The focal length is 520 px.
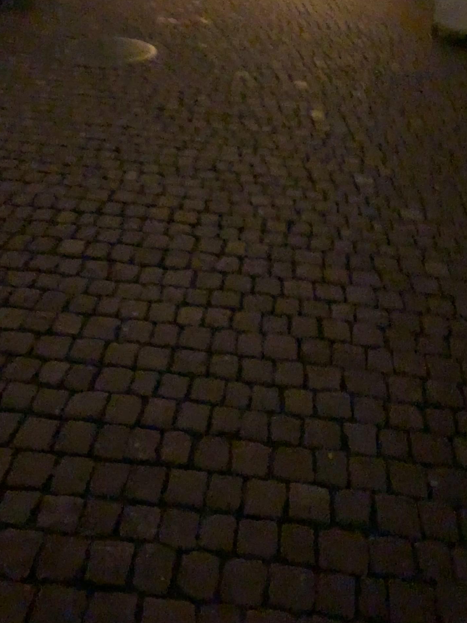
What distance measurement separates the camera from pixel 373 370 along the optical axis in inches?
67.4

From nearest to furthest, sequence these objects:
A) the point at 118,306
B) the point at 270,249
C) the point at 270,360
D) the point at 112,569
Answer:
the point at 112,569
the point at 270,360
the point at 118,306
the point at 270,249

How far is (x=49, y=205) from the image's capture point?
2.34 meters

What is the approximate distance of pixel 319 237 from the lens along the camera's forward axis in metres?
2.21

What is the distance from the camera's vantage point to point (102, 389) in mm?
1587

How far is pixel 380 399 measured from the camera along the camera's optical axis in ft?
5.34

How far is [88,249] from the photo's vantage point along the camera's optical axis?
82.2 inches

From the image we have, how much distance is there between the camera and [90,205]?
7.62ft

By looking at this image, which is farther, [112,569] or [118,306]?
[118,306]

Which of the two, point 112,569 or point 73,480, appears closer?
point 112,569

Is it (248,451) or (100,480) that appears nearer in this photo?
(100,480)

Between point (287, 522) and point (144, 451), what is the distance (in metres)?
0.42

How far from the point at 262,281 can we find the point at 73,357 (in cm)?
73

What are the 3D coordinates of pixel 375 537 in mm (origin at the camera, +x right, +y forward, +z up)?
(344, 1276, -545)

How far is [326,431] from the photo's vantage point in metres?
1.53

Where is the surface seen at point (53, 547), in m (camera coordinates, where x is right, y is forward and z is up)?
(-0.42, 1.22, -0.55)

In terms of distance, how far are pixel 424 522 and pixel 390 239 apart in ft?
4.22

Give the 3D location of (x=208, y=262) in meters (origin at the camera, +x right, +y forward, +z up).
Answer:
(-0.10, 2.05, 0.19)

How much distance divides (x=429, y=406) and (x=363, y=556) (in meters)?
0.60

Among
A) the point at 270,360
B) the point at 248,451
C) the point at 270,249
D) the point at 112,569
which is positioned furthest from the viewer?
the point at 270,249

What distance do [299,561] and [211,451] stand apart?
367 mm

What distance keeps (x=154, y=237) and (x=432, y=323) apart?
1132 millimetres

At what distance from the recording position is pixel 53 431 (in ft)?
4.79
